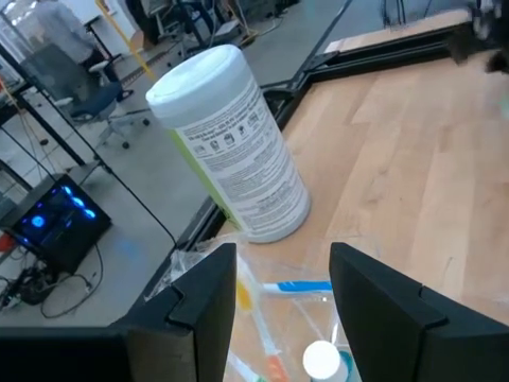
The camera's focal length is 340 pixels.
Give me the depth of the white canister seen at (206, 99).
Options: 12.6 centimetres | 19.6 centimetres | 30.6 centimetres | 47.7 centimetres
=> 30.6 centimetres
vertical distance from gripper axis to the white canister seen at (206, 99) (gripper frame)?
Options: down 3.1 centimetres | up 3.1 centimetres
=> up 3.1 centimetres
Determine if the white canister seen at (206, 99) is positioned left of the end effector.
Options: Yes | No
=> Yes
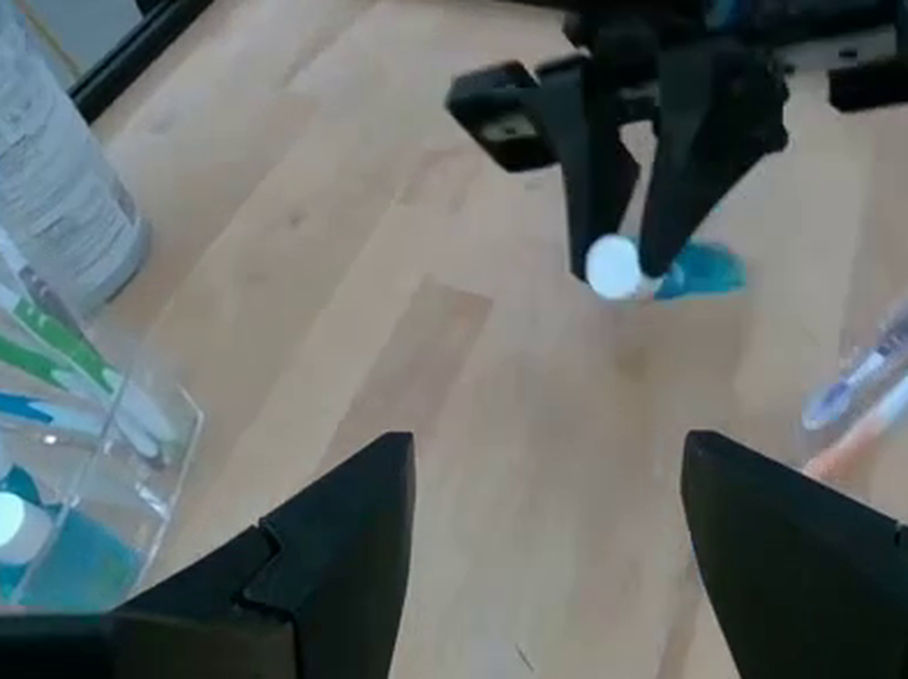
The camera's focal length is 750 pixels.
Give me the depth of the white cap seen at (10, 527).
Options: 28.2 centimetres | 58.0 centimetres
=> 28.2 centimetres
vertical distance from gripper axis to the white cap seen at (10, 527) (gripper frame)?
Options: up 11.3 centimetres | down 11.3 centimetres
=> down 11.3 centimetres
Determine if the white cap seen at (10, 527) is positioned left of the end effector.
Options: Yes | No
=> Yes
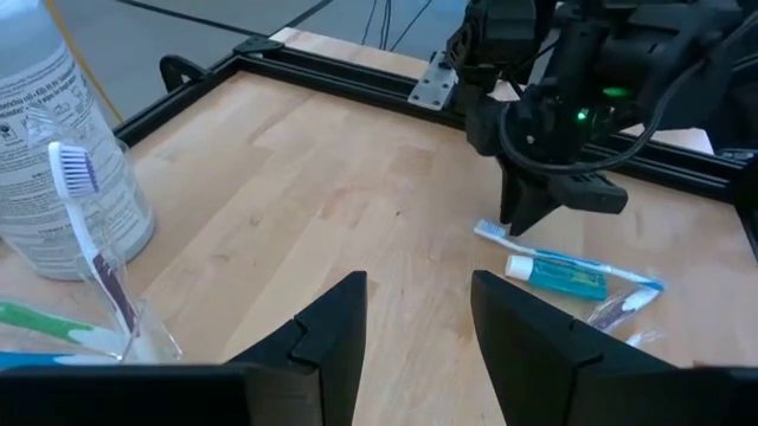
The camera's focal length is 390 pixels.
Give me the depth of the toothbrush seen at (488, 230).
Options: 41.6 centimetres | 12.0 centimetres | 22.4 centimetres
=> 41.6 centimetres
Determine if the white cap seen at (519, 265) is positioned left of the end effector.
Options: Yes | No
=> No
